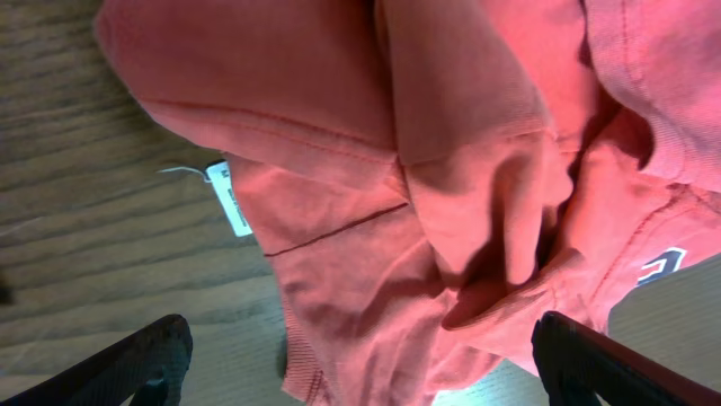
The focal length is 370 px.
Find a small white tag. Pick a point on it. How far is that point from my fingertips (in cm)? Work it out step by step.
Where the fingertips would meet: at (360, 332), depth ≈ 9.5 cm
Small white tag: at (219, 173), depth ≈ 14.7 cm
Ahead = object depth - fingertip depth = 14.7 - 9.5 = 5.2 cm
Right of the fingertips ≈ -5.7 cm
Down from the fingertips ≈ -4.6 cm
Straight-line distance = √(ahead² + right² + down²) = √(5.2² + (-5.7)² + (-4.6)²) = 9.0 cm
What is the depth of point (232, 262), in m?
0.160
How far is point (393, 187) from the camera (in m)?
0.137
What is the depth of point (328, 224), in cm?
14.7
